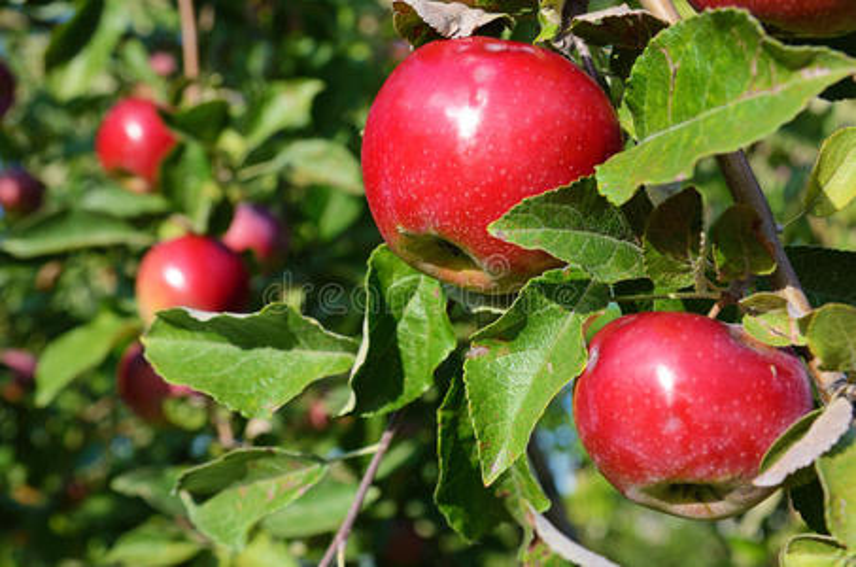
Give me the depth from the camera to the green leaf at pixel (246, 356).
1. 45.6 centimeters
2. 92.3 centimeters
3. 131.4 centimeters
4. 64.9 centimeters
1
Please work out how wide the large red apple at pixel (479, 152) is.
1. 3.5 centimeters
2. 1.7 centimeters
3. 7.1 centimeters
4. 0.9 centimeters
3
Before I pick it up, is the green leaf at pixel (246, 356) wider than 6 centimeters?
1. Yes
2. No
2
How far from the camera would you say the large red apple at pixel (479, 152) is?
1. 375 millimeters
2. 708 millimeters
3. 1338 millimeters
1
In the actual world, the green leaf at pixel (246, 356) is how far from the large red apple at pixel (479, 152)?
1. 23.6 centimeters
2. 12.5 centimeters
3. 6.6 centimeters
2
